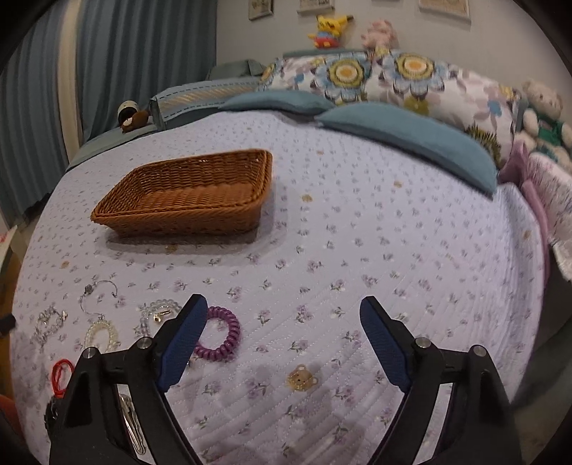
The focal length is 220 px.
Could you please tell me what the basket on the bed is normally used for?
Holding or storing things

Give me the depth of the point at x=302, y=379. Use centimetres. Round it.
Approx. 15 cm

What's the length of the vector from the brown wicker basket at x=190, y=193 to the point at x=302, y=379? Use centimetres. Round it.
Approx. 33 cm

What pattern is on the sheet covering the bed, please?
Small scattered floral print

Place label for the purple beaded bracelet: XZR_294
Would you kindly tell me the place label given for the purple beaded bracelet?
The place label given for the purple beaded bracelet is XZR_294.

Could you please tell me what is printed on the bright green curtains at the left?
The curtains at the left are actually grey rather than bright green, and they look plain.

